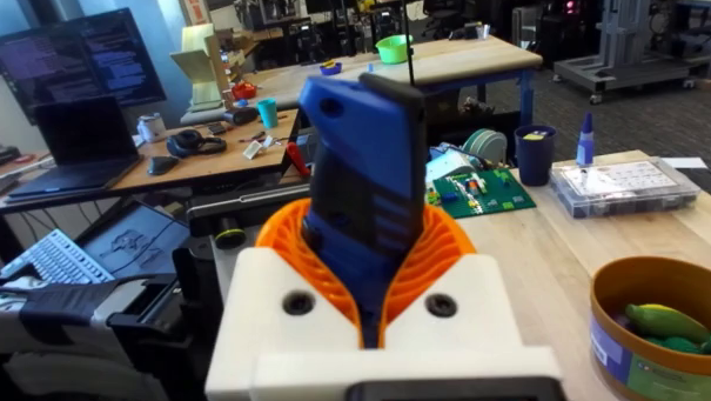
The spot at pixel column 690, row 40 is farther from the camera than the spot at pixel column 122, row 369 by 123 in.
The spot at pixel column 646, row 85 is farther from the camera than the spot at pixel column 237, row 229 by 129 in.
The spot at pixel column 132, row 46 is farther from the camera than the spot at pixel column 145, row 309 by 51 in.
In this image, the depth of the spot at pixel column 149, row 320 is roughly 14 in.
Taking depth into account, the spot at pixel column 646, row 85 and the spot at pixel column 149, row 320 are 168 in apart.
